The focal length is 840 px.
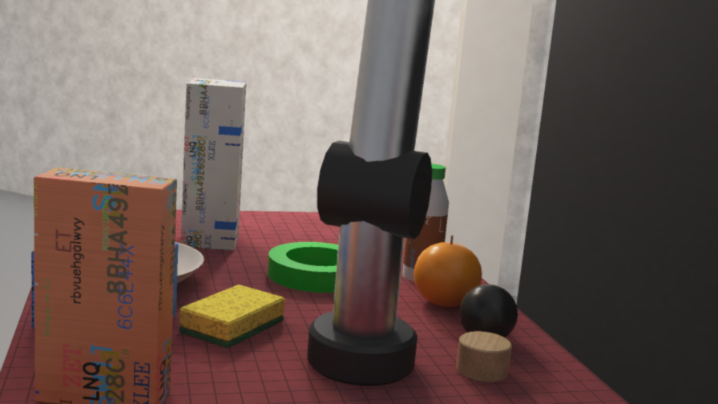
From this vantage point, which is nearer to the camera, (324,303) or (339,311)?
(339,311)

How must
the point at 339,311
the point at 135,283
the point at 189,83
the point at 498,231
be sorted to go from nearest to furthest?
the point at 135,283 → the point at 339,311 → the point at 189,83 → the point at 498,231

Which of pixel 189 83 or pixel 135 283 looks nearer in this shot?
pixel 135 283

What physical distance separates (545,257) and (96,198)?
87.4 centimetres

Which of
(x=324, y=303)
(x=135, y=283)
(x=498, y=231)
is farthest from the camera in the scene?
(x=498, y=231)

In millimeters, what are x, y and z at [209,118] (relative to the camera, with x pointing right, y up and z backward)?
(-180, 101, -1015)

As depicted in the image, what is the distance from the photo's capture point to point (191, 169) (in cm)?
102.8

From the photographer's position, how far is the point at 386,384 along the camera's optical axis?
717 mm

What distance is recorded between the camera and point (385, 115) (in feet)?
2.248

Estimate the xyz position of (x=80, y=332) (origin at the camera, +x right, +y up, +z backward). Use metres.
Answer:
(-0.206, -0.096, -0.623)

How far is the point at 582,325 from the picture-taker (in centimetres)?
121.1

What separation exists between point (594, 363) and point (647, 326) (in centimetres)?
14.4

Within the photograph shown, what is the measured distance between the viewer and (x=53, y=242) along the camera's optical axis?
0.609 metres

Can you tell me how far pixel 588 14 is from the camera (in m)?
1.212

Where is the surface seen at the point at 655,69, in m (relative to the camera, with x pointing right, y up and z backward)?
(0.370, 0.166, -1.053)

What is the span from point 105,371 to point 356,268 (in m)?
0.215

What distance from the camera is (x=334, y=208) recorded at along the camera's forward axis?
69.7 centimetres

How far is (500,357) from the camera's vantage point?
73.4 centimetres

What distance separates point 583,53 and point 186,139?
1.933 ft

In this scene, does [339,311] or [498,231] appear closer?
[339,311]

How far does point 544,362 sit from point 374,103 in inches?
11.84

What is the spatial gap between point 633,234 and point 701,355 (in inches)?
7.57

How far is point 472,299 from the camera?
811 mm
